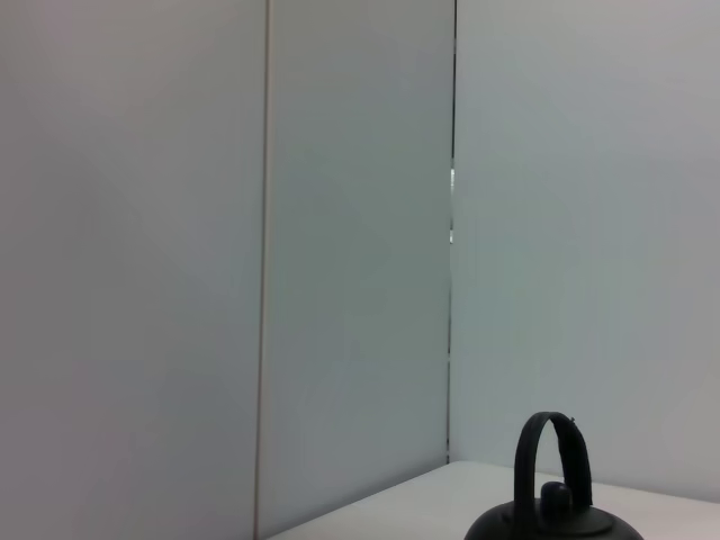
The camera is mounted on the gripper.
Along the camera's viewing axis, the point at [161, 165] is 565 millimeters out.
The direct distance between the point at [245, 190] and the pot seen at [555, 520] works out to 384 millimeters.
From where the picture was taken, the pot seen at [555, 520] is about 452 millimeters away.
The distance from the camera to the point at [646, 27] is 856 millimeters.
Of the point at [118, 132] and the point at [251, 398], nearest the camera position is the point at [118, 132].
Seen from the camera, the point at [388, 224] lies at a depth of 852 millimeters.
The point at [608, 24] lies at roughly 884 millimeters from the camera.
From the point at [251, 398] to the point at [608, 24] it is 651 millimeters.
